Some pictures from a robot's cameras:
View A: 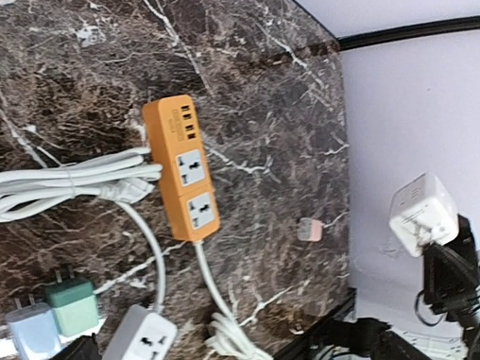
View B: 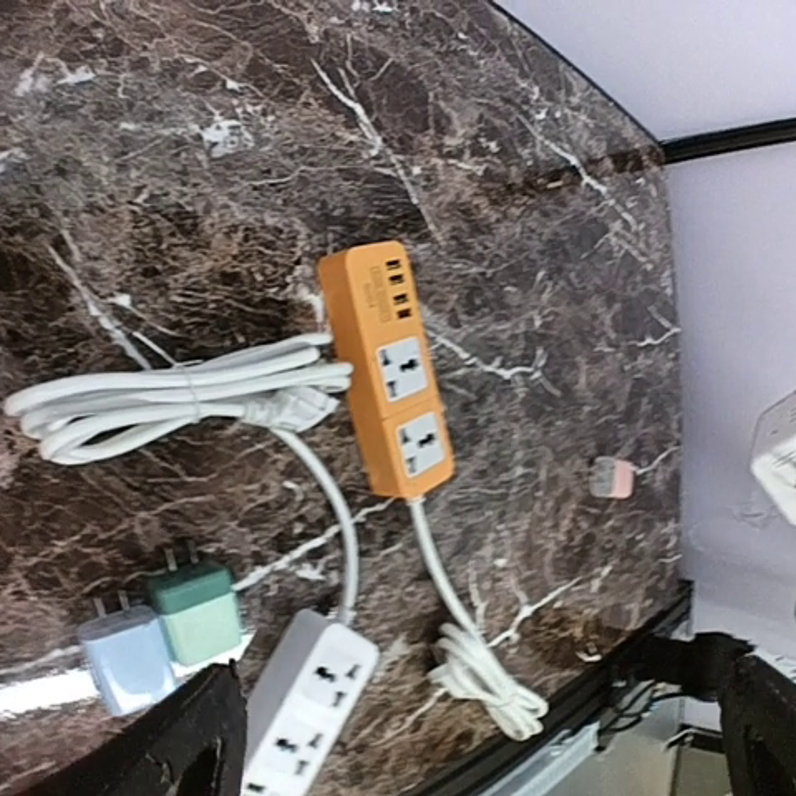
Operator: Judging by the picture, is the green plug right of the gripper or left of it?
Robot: left
